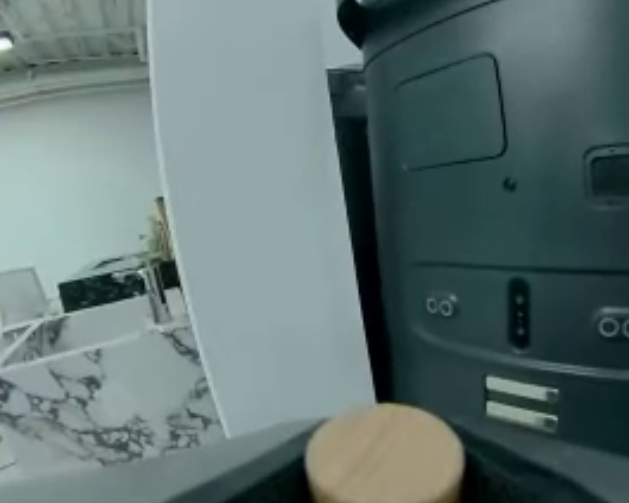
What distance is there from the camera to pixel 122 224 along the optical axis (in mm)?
3164

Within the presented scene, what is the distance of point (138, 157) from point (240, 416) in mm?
3282

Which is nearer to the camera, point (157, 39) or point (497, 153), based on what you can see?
point (497, 153)

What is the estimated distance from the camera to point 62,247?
2993 mm

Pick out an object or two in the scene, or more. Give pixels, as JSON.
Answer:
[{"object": "round wooden cap", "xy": [388, 485]}]

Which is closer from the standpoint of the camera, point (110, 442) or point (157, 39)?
point (157, 39)

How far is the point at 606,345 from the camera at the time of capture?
0.289 metres

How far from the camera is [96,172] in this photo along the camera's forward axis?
3065 mm

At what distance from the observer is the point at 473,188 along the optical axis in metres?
0.383

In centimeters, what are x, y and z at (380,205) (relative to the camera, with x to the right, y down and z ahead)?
(9.9, -7.0, 53.4)

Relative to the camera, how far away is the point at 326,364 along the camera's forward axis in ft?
1.716

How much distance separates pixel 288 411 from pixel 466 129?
44.9cm

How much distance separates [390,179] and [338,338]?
0.246m

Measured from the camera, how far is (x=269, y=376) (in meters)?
0.489

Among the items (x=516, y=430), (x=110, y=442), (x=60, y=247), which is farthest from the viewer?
(x=60, y=247)

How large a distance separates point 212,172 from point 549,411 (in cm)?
50.2

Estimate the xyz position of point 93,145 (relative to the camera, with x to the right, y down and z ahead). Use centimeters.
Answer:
(-202.0, -91.8, 304.4)

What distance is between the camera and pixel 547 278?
332mm
